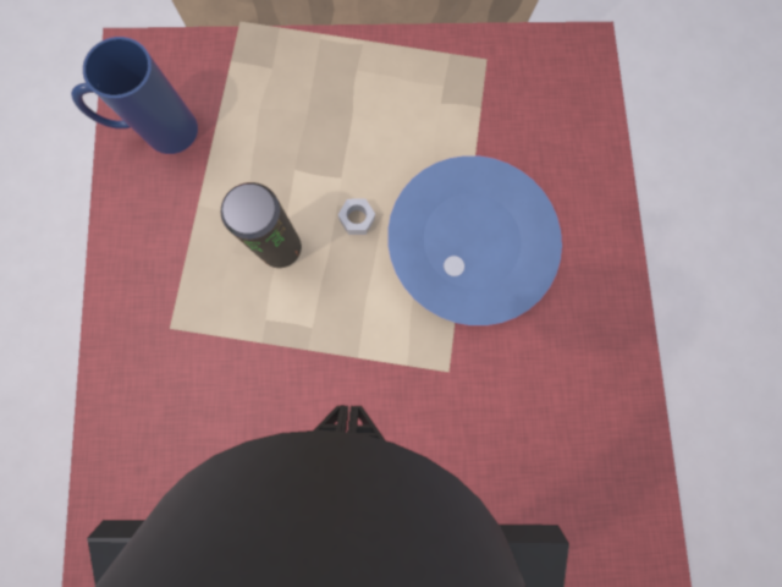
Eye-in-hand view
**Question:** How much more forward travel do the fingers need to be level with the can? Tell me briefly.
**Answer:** The can is 195 mm ahead.

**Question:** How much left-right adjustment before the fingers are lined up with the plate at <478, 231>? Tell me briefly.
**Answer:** Should be 139 mm right.

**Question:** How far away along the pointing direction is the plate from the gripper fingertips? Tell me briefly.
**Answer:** 337 mm forward.

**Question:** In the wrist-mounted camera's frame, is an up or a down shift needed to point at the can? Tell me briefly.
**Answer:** Camera frame says up.

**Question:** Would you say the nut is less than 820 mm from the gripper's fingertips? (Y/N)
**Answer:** Y

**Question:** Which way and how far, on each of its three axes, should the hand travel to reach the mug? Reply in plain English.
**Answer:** 233 mm left, 191 mm up and 276 mm forward from the fingertips.

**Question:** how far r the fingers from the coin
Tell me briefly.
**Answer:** About 337 mm.

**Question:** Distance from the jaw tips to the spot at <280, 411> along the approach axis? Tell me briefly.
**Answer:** Approx. 262 mm.

